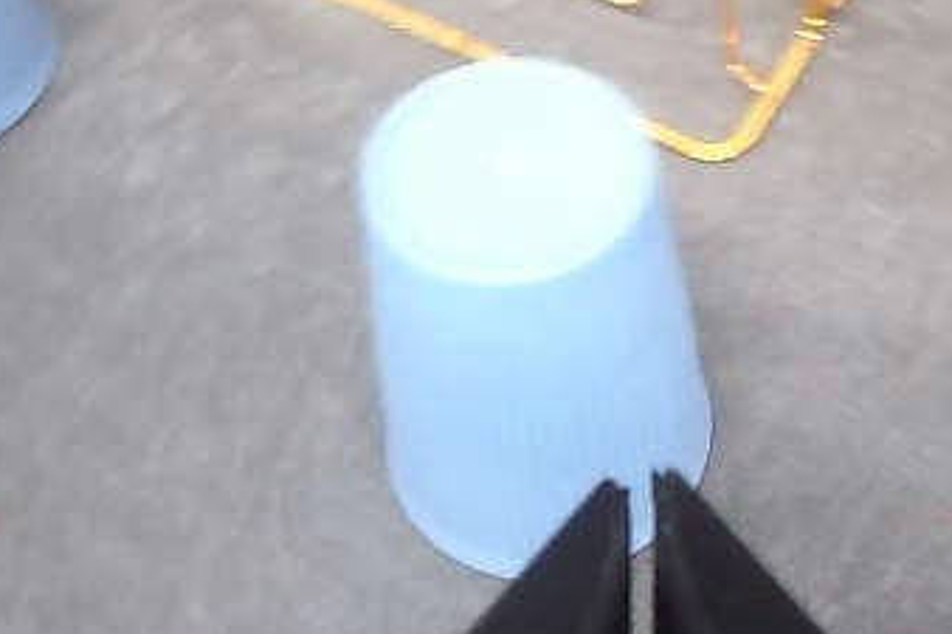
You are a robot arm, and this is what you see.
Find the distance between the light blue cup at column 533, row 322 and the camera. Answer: It's roughly 23.6 cm from the lens.
